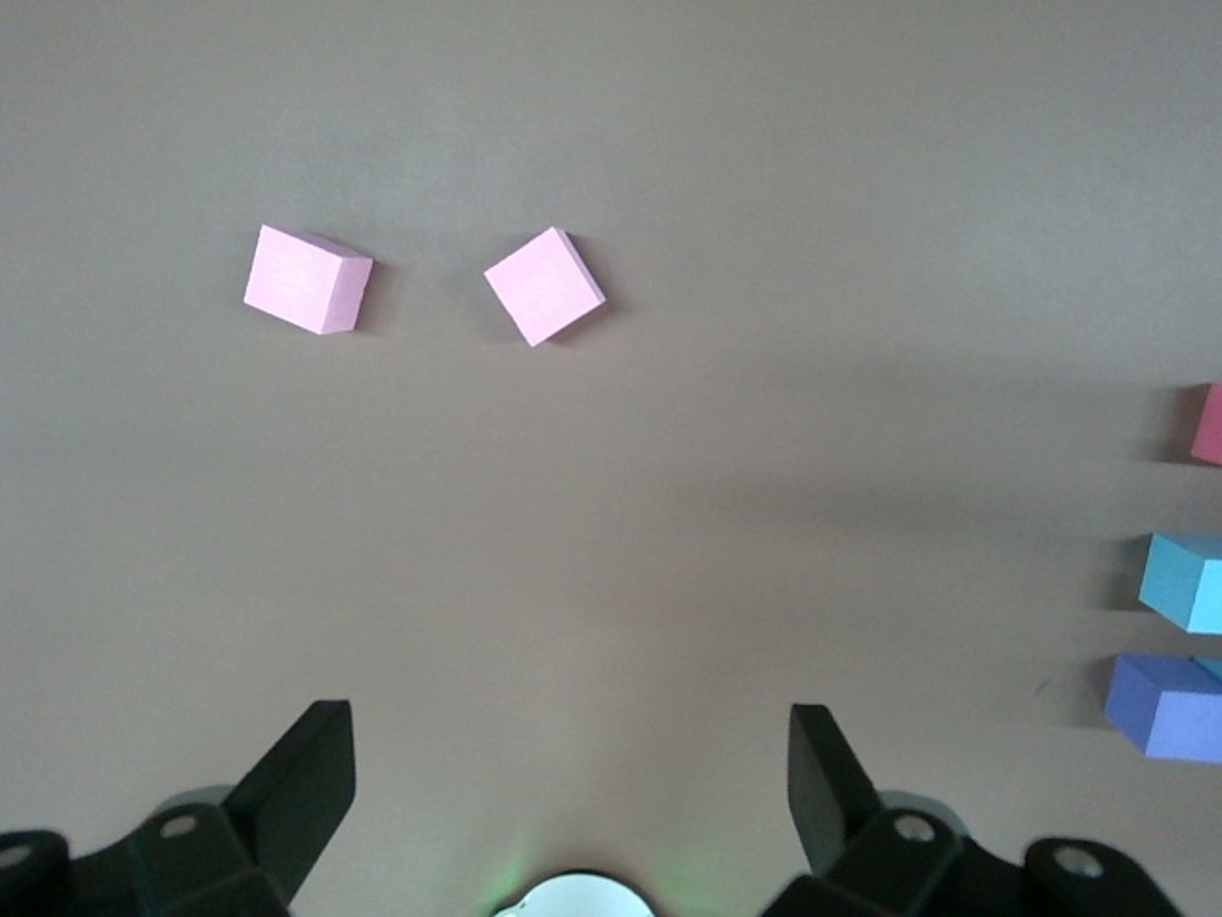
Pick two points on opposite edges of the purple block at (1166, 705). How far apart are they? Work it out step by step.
Real size: about 8.4 cm
Edges: (1161, 758), (1171, 657)
Apparent size = sqrt((1171 - 1161)^2 + (758 - 657)^2) = 101 px
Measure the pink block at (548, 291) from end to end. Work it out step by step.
Real size: about 6.3 cm
Edges: (521, 248), (569, 324)
Apparent size = sqrt((569 - 521)^2 + (324 - 248)^2) = 90 px
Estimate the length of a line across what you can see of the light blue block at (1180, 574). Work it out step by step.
Real size: about 7.3 cm
Edges: (1180, 535), (1180, 627)
Apparent size = 627 - 535 = 92 px
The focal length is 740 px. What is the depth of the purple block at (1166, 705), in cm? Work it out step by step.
Depth = focal length * real size / apparent size = 740 * 8.4 / 101 = 61.5 cm
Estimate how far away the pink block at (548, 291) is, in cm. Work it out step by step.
Depth = focal length * real size / apparent size = 740 * 6.3 / 90 = 51.8 cm
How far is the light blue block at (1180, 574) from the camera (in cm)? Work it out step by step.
Depth = focal length * real size / apparent size = 740 * 7.3 / 92 = 58.7 cm
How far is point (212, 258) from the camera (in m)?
0.60
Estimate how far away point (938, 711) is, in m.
0.66
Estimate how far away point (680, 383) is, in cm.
60.2
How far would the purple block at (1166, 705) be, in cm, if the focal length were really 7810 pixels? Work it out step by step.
Depth = focal length * real size / apparent size = 7810 * 8.4 / 101 = 649.5 cm
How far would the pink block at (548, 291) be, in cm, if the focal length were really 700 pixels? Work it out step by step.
Depth = focal length * real size / apparent size = 700 * 6.3 / 90 = 49.0 cm
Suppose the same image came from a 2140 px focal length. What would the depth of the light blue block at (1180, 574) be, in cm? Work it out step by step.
Depth = focal length * real size / apparent size = 2140 * 7.3 / 92 = 169.8 cm
